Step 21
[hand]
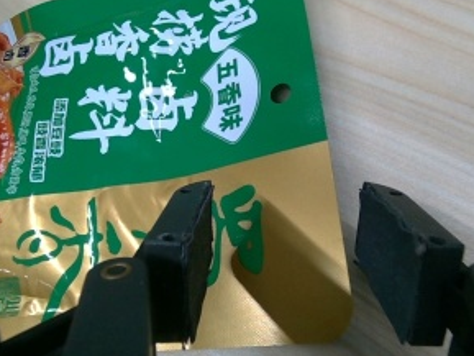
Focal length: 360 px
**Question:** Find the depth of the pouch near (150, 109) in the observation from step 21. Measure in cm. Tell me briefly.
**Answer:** Depth: 14.4 cm.

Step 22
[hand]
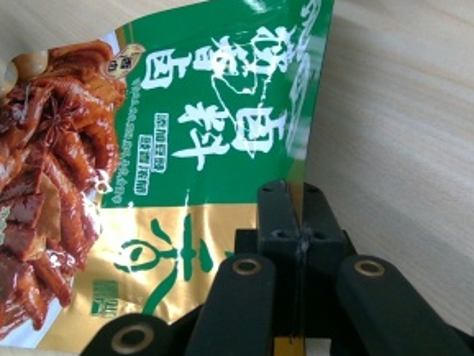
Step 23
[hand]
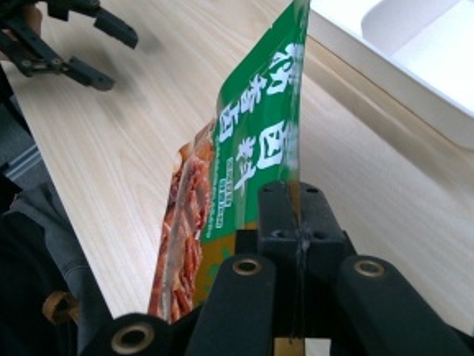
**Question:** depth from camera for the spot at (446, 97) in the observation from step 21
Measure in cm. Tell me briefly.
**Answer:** About 12.6 cm.

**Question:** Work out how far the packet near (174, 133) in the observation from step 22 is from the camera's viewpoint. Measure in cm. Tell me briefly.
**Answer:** I'd say 15.5 cm.

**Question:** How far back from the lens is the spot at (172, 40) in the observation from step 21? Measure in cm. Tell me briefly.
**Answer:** About 15.3 cm.

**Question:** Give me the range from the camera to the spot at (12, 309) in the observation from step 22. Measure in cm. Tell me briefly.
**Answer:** 16.2 cm from the camera.

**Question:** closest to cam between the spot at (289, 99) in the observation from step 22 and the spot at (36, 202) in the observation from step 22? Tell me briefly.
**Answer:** The spot at (289, 99) in the observation from step 22, I think.

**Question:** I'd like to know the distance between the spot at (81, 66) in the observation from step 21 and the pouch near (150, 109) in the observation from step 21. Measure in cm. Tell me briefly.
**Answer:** approx 4.2 cm

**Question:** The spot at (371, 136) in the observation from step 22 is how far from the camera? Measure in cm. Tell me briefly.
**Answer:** Close to 13.5 cm.

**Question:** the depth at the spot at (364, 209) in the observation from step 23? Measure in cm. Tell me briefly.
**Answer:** 24.3 cm from the camera.

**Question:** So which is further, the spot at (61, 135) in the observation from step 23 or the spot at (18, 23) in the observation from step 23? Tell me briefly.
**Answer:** The spot at (61, 135) in the observation from step 23.

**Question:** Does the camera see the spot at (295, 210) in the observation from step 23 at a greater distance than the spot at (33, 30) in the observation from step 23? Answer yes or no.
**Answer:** no

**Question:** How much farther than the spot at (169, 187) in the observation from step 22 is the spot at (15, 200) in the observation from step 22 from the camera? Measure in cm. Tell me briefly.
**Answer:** Just about 3.1 cm.

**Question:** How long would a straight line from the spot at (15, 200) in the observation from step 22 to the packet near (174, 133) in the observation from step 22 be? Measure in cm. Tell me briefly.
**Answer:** Roughly 9.1 cm.

